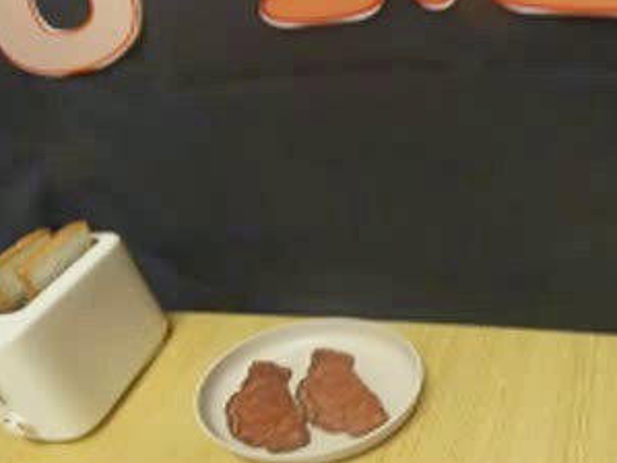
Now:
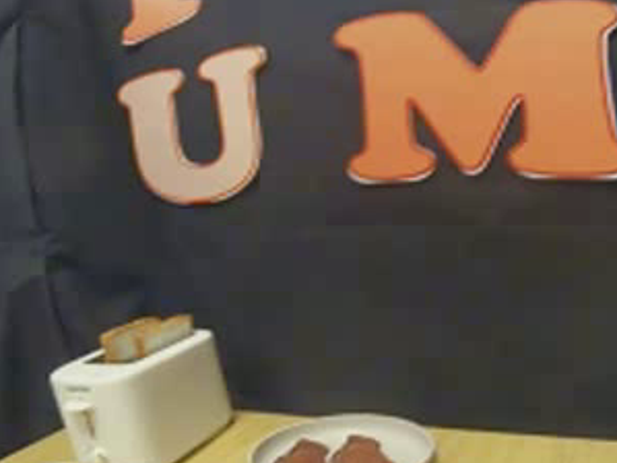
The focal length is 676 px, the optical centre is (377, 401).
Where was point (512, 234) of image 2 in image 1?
[502, 80]
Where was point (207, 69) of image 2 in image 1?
out of view
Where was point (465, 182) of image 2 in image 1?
[429, 20]
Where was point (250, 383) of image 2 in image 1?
[182, 266]
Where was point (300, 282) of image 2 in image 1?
[220, 155]
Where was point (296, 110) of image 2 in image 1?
out of view
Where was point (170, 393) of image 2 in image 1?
[80, 333]
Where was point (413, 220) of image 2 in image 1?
[361, 67]
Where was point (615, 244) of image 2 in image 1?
out of view
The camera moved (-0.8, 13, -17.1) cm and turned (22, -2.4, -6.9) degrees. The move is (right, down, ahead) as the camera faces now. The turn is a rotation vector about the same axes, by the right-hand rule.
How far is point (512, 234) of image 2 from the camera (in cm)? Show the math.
Same point in image 1: (502, 80)
Lens distortion: too large to triangulate
Depth ≈ 68.6 cm
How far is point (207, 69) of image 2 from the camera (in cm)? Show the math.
Same point in image 1: out of view, so can't triangulate
Depth ≈ 74.9 cm
